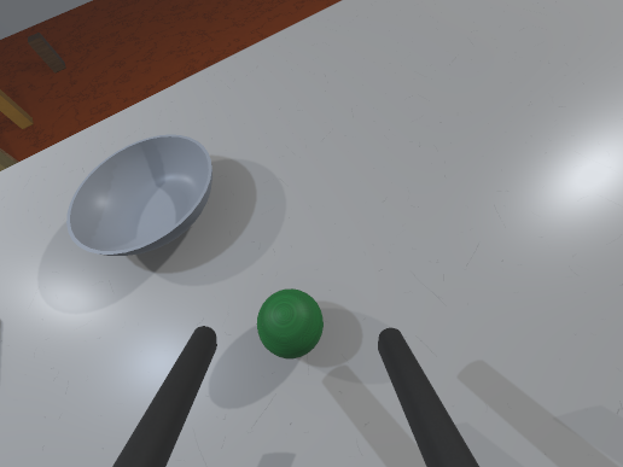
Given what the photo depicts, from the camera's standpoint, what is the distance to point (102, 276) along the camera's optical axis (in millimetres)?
247

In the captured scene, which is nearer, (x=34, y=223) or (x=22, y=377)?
(x=22, y=377)

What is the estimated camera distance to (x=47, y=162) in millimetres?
347

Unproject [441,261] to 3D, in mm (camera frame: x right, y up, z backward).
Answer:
(95, -20, -217)

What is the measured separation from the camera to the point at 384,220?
24.1 cm

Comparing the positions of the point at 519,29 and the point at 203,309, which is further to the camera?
the point at 519,29

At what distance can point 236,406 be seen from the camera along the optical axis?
7.24 inches

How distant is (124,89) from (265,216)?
223.0 centimetres

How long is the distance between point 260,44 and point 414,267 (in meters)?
0.410

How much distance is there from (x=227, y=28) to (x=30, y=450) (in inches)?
102.80

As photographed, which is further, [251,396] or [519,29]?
[519,29]

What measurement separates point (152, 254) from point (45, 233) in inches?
5.49

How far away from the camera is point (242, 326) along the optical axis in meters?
0.210

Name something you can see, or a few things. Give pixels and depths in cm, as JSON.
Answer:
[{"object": "ball", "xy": [290, 324], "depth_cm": 16.5}, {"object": "bowl", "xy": [141, 197], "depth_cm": 28.6}]

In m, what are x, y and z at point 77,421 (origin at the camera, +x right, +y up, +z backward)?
(-0.161, -0.130, -0.190)

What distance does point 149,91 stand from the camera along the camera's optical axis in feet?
5.878

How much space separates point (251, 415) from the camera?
180 mm

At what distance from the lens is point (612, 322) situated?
0.606 ft
